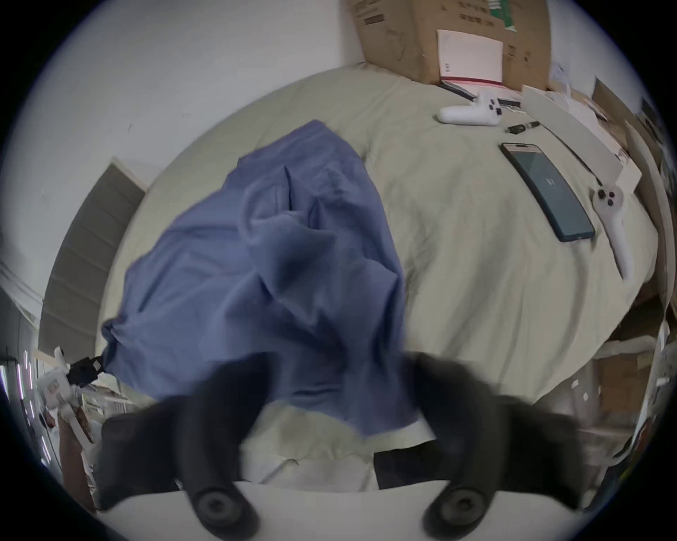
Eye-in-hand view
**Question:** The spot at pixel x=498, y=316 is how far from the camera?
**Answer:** approx. 11.9 centimeters

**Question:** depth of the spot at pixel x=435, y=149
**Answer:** approx. 20.6 centimeters

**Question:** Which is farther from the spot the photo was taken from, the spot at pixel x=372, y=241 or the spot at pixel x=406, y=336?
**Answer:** the spot at pixel x=372, y=241

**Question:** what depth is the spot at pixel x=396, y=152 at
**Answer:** approx. 21.8 centimeters

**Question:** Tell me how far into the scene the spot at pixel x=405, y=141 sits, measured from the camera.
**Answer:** approx. 22.4 centimeters

